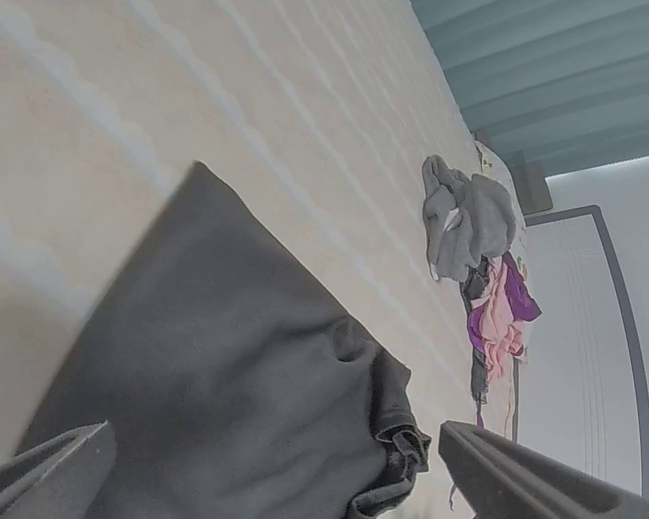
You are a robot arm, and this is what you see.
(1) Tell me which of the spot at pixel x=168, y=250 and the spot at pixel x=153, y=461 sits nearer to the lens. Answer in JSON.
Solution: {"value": "spot at pixel x=153, y=461"}
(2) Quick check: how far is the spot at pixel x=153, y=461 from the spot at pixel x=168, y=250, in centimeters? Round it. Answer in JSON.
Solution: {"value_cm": 9}
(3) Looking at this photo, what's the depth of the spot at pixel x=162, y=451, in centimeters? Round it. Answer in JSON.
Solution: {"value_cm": 13}
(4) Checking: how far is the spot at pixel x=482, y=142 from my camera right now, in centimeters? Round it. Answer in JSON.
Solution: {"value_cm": 161}
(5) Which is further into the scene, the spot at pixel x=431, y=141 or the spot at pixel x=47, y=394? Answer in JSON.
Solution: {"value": "spot at pixel x=431, y=141"}
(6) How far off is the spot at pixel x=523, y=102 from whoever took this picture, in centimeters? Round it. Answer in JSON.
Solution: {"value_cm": 147}
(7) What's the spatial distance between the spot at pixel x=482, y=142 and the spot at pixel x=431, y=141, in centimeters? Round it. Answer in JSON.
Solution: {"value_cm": 112}
